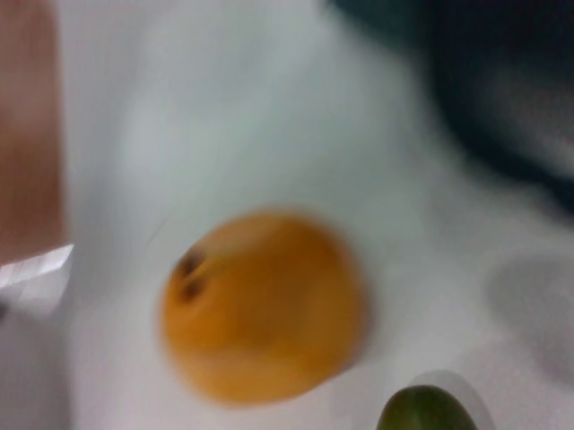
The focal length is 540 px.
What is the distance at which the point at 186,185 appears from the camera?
0.24m

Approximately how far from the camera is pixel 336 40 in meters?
0.23

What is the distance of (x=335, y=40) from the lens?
0.23 m

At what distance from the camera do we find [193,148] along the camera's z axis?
243 mm

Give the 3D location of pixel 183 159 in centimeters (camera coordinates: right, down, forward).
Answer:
(-4.9, -2.6, 24.3)

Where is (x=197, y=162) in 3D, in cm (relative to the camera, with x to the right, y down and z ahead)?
(-4.2, -2.4, 24.0)

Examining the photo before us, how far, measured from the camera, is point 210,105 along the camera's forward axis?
0.24 meters

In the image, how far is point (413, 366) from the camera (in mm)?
199

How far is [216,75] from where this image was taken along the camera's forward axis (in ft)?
0.81

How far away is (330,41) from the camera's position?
0.23 m

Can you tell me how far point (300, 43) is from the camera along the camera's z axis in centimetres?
23.8
